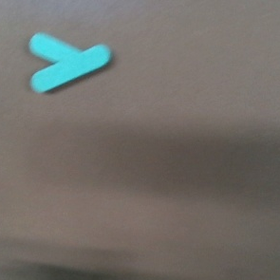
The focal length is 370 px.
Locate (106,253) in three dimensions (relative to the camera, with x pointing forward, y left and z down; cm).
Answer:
(18.0, 1.7, 5.7)

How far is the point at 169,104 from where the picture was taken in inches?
6.56

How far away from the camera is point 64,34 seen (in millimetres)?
160

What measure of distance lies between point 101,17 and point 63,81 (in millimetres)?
31

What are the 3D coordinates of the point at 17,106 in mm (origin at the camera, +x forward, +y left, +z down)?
(165, 56, -16)

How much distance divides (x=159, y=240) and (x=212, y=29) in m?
0.100

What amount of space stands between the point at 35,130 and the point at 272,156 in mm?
109

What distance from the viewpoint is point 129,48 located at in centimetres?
16.2

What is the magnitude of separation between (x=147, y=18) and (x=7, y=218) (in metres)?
0.114

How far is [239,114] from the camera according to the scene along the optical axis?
16.8 centimetres

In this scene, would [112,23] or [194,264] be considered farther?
[194,264]

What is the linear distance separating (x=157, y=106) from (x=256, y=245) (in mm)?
84

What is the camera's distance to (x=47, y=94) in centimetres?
16.4

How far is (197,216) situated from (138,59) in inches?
3.09

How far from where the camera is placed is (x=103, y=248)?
0.180m

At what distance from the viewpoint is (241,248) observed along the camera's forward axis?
181mm

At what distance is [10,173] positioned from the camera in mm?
171

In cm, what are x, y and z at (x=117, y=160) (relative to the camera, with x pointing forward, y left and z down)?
(17.1, 1.1, 1.0)

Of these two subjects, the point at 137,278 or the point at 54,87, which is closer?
the point at 54,87

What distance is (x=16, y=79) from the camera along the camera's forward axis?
163 millimetres
